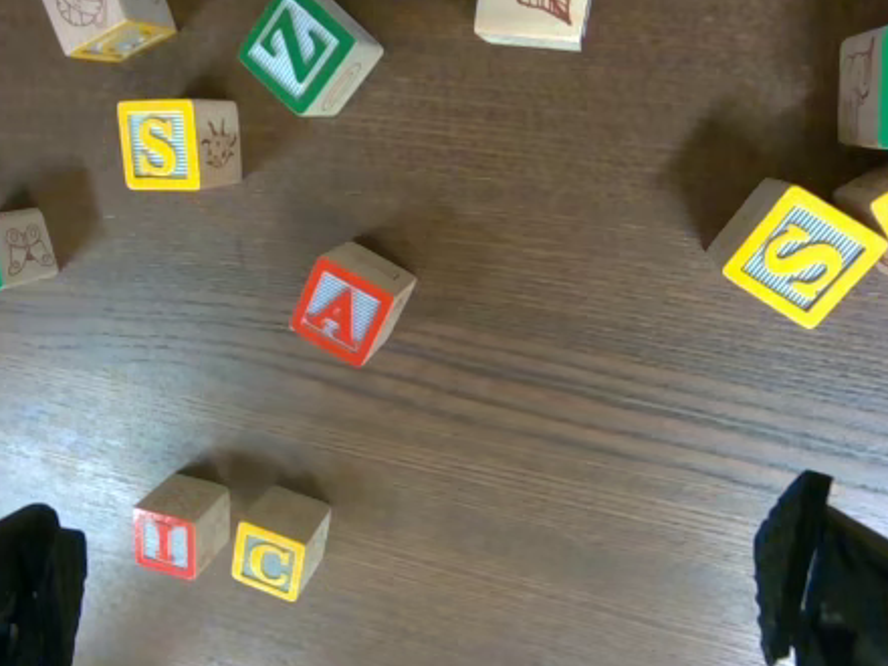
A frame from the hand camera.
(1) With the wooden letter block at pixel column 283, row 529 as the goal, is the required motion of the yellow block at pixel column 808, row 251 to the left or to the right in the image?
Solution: left
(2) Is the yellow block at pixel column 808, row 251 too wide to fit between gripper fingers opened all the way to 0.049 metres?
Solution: No
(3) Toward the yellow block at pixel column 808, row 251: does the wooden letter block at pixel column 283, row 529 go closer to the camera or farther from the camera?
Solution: closer
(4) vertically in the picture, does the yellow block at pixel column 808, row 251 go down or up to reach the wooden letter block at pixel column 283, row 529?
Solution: down
